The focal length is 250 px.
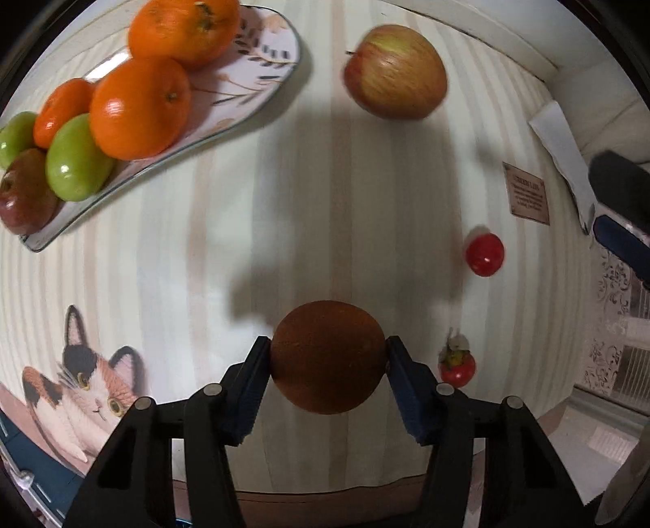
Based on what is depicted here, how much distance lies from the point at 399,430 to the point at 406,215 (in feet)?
0.493

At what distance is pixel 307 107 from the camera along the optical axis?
0.136m

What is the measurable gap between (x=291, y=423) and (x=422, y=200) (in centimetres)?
16.7

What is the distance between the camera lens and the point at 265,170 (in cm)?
13.4

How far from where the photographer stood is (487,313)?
159 millimetres

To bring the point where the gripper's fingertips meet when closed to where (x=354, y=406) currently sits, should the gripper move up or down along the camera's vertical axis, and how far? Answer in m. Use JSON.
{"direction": "down", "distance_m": 0.024}

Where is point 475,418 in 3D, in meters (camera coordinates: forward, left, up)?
(0.062, -0.049, -0.047)

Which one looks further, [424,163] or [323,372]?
[424,163]

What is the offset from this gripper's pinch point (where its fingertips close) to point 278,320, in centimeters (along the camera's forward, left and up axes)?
(0.7, 2.7, 1.0)

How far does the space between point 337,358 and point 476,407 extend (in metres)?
0.058

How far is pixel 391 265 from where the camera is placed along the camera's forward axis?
14.6 centimetres

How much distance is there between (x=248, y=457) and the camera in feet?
0.446

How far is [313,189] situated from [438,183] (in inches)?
3.37

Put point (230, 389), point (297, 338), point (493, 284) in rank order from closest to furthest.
point (230, 389) < point (297, 338) < point (493, 284)

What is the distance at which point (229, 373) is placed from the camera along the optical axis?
0.086 meters

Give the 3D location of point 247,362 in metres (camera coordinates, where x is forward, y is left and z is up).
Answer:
(0.093, 0.032, -0.035)

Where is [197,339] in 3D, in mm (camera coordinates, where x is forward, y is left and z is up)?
(131, 77, -38)

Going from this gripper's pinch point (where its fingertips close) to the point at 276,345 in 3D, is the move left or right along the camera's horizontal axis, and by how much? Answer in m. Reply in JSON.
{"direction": "left", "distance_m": 0.021}

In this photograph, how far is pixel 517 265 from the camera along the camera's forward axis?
0.164m

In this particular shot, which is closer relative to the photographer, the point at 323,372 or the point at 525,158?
the point at 323,372

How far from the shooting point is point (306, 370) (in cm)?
9.6

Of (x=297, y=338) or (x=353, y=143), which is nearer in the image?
(x=297, y=338)

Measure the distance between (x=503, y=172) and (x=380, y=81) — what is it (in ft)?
0.449

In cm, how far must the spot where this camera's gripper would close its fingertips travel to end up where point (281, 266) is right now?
4.7

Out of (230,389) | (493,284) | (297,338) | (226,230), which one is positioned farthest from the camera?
(493,284)

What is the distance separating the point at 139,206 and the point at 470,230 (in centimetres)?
22.4

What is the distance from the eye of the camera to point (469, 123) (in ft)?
0.506
